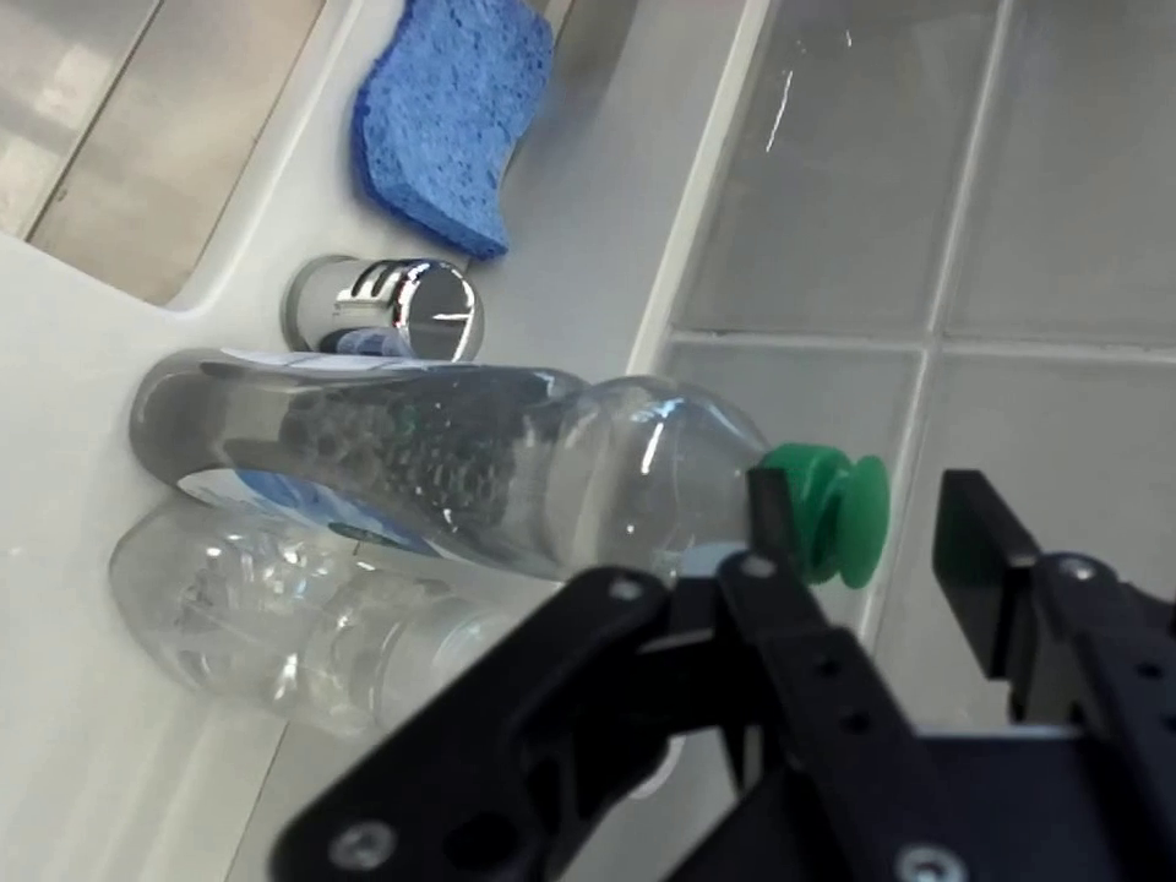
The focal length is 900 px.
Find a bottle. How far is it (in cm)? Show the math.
Position in the image: (518, 469)
Edges: (502, 567), (516, 368)
Size in the image = sqrt((516 - 502)^2 + (567 - 368)^2) = 199 px
Real size: about 4.8 cm
Distance from the camera = focal length * real size / size in the image = 900 * 4.8 / 199 = 21.7 cm
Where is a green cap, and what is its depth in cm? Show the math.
Position in the image: (839, 494)
Edges: (824, 446), (824, 582)
Size in the image = 582 - 446 = 136 px
Real size: about 2.9 cm
Distance from the camera = focal length * real size / size in the image = 900 * 2.9 / 136 = 19.2 cm
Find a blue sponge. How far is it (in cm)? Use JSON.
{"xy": [453, 87], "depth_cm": 34.8}
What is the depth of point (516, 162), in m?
0.395
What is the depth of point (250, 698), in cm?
26.6
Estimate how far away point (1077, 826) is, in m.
0.083
